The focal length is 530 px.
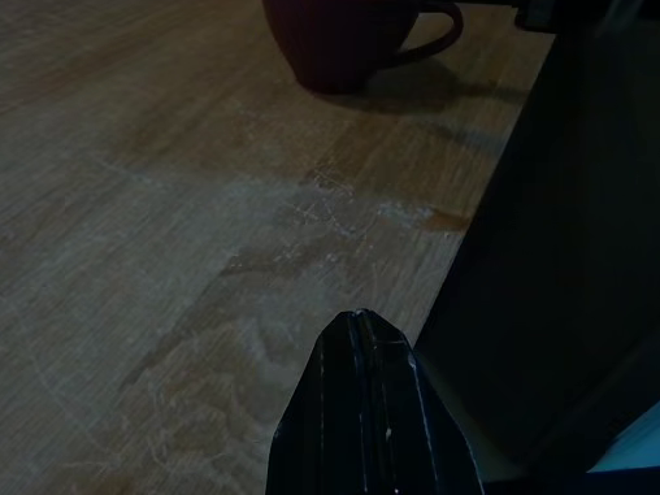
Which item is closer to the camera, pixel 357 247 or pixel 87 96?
pixel 357 247

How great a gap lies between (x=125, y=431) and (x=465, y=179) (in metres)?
0.206

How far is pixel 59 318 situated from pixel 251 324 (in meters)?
0.071

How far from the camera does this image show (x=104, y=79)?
12.66 inches

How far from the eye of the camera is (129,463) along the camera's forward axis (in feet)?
0.519

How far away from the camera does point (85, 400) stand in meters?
0.171

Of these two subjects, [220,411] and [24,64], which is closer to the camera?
[220,411]

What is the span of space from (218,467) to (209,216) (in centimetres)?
11.7

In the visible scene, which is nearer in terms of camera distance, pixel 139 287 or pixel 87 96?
pixel 139 287

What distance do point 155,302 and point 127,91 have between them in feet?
0.549

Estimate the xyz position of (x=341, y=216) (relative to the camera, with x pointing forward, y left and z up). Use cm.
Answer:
(25.1, -0.5, 1.5)

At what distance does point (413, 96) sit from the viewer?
1.125 ft

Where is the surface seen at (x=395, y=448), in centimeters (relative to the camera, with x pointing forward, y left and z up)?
(6.8, -0.9, -2.6)

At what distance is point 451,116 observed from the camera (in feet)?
1.086

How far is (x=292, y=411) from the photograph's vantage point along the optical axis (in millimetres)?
84

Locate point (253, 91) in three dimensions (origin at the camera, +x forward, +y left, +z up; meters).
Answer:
(0.326, 0.047, 0.096)

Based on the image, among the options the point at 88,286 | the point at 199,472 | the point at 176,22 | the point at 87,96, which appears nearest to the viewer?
the point at 199,472

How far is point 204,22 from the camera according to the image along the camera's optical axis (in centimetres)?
39.4

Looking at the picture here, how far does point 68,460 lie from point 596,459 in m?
0.923

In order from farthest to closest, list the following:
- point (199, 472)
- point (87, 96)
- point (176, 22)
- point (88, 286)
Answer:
point (176, 22) → point (87, 96) → point (88, 286) → point (199, 472)

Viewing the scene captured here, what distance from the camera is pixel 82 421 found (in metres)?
0.166

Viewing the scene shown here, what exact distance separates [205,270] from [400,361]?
0.489ft

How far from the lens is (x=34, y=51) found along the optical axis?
1.119 ft
